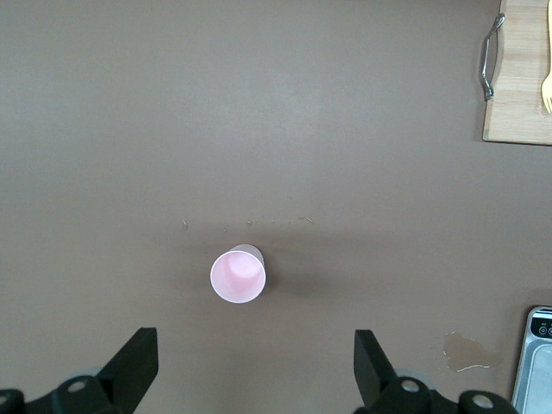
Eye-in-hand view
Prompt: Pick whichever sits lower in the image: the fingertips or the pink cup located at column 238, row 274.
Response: The fingertips are lower in the image.

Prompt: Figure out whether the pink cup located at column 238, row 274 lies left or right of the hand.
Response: To bring the tool in line with the pink cup located at column 238, row 274, nudge it left.

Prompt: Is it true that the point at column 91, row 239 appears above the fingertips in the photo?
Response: Yes.

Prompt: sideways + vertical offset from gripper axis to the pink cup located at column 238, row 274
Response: The alignment correction needed for the pink cup located at column 238, row 274 in the gripper's frame is 5.5 centimetres to the left and 7.4 centimetres down.

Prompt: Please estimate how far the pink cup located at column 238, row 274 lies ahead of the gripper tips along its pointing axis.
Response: Projected onto the approach axis, the distance from the fingertips to the pink cup located at column 238, row 274 comes to 37.2 centimetres.

